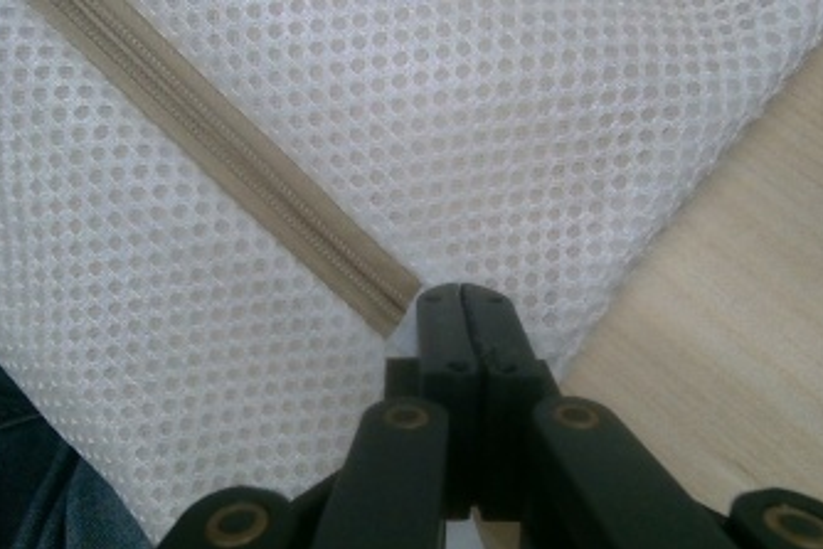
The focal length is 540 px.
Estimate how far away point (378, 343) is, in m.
0.102
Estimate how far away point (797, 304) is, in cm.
10.5
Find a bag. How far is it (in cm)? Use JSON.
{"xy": [582, 180], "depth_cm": 10.8}
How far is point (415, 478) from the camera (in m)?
0.054
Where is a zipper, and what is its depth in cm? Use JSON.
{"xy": [247, 161], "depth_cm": 11.6}
